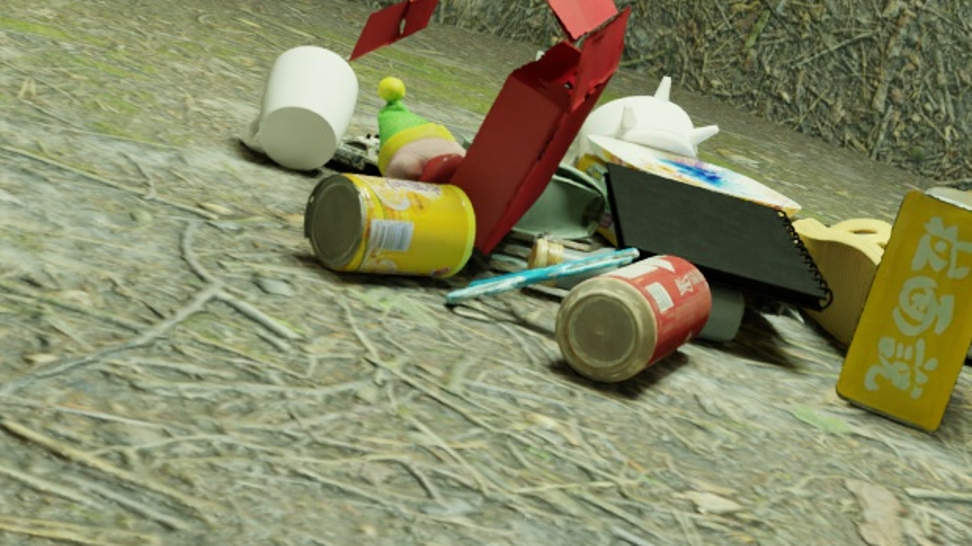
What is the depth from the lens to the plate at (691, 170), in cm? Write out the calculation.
Edges: (588, 144), (799, 205)
True span parallel to the image plane: about 21.2 cm
Span in the image = sqrt((799 - 588)^2 + (205 - 144)^2) = 220 px
Focal length: about 1440 px
Distance = focal length * true span / span in the image = 1440 * 21.2 / 220 = 138.8 cm
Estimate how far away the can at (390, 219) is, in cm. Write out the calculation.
Edges: (304, 220), (475, 233)
True span parallel to the image plane: about 11.9 cm
Span in the image = sqrt((475 - 304)^2 + (233 - 220)^2) = 171 px
Distance = focal length * true span / span in the image = 1440 * 11.9 / 171 = 100.2 cm
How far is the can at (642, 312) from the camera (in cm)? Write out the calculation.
Edges: (561, 356), (707, 283)
True span parallel to the image plane: about 11.0 cm
Span in the image = sqrt((707 - 561)^2 + (356 - 283)^2) = 163 px
Distance = focal length * true span / span in the image = 1440 * 11.0 / 163 = 97.2 cm
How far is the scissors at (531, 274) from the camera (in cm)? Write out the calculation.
Edges: (445, 299), (639, 251)
True span parallel to the image plane: about 13.8 cm
Span in the image = sqrt((639 - 445)^2 + (299 - 251)^2) = 200 px
Distance = focal length * true span / span in the image = 1440 * 13.8 / 200 = 99.4 cm
